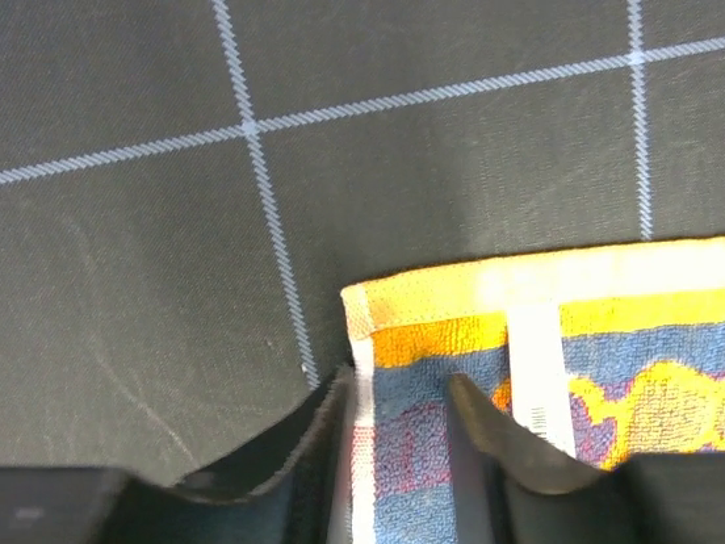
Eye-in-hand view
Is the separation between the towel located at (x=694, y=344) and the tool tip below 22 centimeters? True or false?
true
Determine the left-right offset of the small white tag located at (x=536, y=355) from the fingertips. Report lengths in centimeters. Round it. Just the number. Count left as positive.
-4
